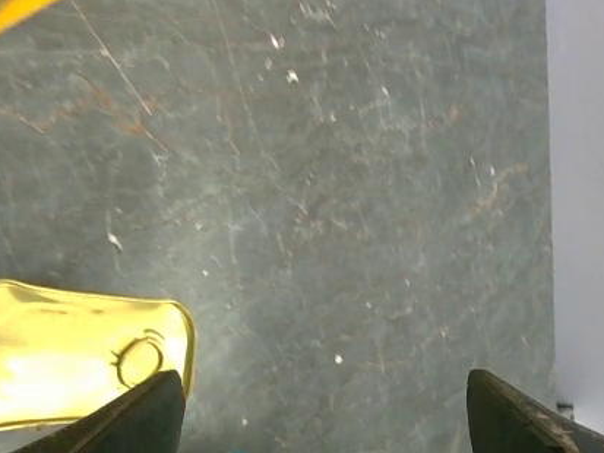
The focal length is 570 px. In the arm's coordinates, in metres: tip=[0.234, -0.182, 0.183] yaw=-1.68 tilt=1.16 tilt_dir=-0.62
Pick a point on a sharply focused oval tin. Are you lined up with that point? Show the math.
Sharply focused oval tin: pixel (18, 354)
Where the gripper would land if lowered straight down: (90, 359)
Gap right in the picture ≈ -0.028 m
Gap up in the picture ≈ 0.004 m
Picture right, in the arm's axes = (cos(yaw), sin(yaw)) = (cos(-1.68), sin(-1.68)) = (-0.109, -0.994)
Picture up, in the arm's axes = (-sin(yaw), cos(yaw)) = (0.994, -0.109)
Move = gap right × picture right + gap up × picture up = -0.028 × (-0.109, -0.994) + 0.004 × (0.994, -0.109) = (0.007, 0.027) m
Target = tip + move = (0.234, -0.182) + (0.007, 0.027) = (0.241, -0.155) m
Length of the move = √(0.007² + 0.027²) = 0.028 m
Lined up (within 0.02 m)? 0.028 ≥ 0.02, so no
